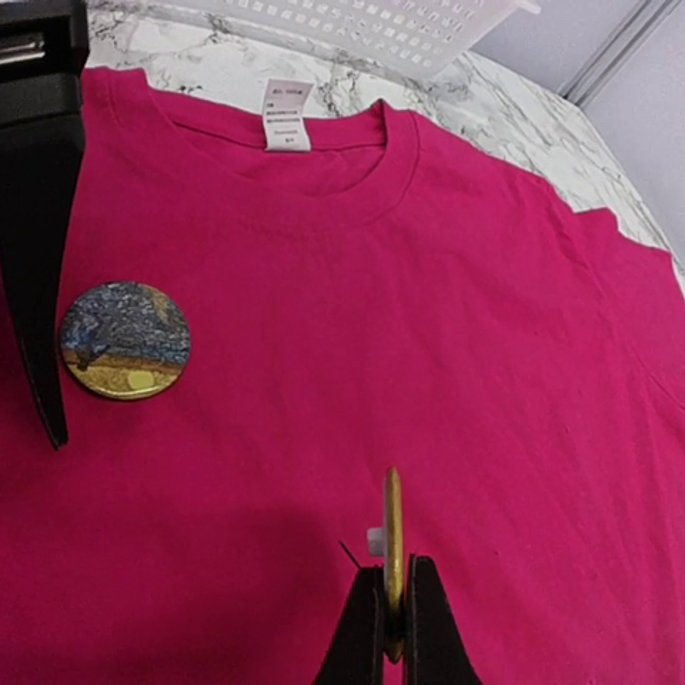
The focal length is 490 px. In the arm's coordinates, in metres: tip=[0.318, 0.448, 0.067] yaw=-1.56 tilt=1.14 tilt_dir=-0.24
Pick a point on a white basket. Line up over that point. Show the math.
White basket: at (413, 36)
Where the gripper would land: (300, 605)
Offset right in the picture ≈ 0.036 m
Offset up in the picture ≈ 0.349 m
Picture right, in the arm's axes = (cos(yaw), sin(yaw)) = (cos(-1.56), sin(-1.56)) = (0.011, -1.000)
Picture up, in the arm's axes = (-sin(yaw), cos(yaw)) = (1.000, 0.011)
Move = offset right · picture right + offset up · picture up = 0.036 · (0.011, -1.000) + 0.349 · (1.000, 0.011) = (0.349, -0.032) m
New position = tip + move = (0.318, 0.448) + (0.349, -0.032) = (0.667, 0.416) m
Distance to move = √(0.349² + (-0.032)²) = 0.350 m
Lined up to begin with (within 0.02 m)? 0.350 ≥ 0.02, so no
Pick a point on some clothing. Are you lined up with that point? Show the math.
Clothing: at (397, 300)
Where the gripper would land: (300, 605)
Offset right in the picture ≈ 0.035 m
Offset up in the picture ≈ 0.126 m
Picture right, in the arm's axes = (cos(yaw), sin(yaw)) = (cos(-1.56), sin(-1.56)) = (0.011, -1.000)
Picture up, in the arm's axes = (-sin(yaw), cos(yaw)) = (1.000, 0.011)
Move = offset right · picture right + offset up · picture up = 0.035 · (0.011, -1.000) + 0.126 · (1.000, 0.011) = (0.126, -0.034) m
New position = tip + move = (0.318, 0.448) + (0.126, -0.034) = (0.444, 0.414) m
Distance to move = √(0.126² + (-0.034)²) = 0.131 m
Lined up (within 0.02 m)? 0.131 ≥ 0.02, so no
